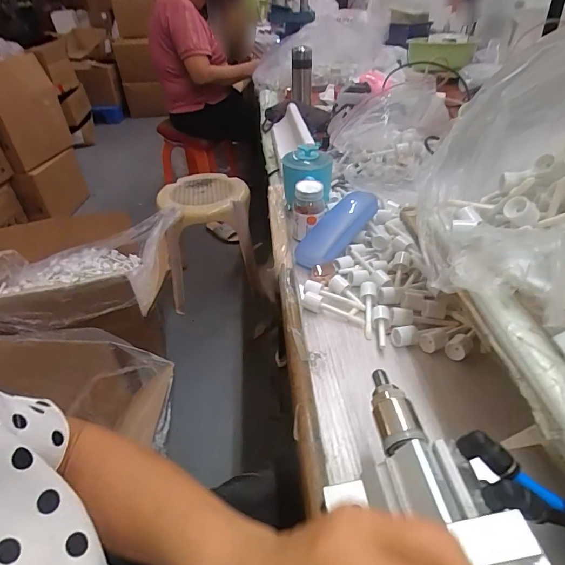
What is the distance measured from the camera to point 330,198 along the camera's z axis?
2.215 ft

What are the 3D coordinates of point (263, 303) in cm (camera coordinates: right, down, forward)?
(-7.4, 8.3, 153.3)

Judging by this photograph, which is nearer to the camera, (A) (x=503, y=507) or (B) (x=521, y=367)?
(A) (x=503, y=507)

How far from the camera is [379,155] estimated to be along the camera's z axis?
0.702 m

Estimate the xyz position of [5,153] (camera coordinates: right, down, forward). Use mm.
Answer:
(-1375, -639, 1905)

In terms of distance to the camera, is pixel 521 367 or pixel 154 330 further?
pixel 154 330

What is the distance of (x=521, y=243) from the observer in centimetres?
28.1

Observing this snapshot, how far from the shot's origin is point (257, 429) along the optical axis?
1.162 m

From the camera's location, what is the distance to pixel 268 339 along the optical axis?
53.00 inches

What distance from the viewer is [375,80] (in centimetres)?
145.2

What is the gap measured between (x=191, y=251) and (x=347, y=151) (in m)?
1.556

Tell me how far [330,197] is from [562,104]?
0.379m

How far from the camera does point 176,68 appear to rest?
177.6cm

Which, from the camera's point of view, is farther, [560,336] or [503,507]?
[560,336]

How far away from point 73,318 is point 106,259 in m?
0.320

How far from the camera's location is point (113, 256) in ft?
4.149

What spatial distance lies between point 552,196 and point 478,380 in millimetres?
182

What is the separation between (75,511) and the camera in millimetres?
206

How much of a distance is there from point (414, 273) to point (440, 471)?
318 millimetres

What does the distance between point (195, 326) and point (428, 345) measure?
1.255 m

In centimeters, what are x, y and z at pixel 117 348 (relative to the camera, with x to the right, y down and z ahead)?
(-33.2, 13.2, 77.2)

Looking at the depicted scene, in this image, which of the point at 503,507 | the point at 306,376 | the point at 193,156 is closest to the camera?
the point at 503,507

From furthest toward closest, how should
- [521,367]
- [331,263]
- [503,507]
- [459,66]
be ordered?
[459,66] > [331,263] > [521,367] > [503,507]
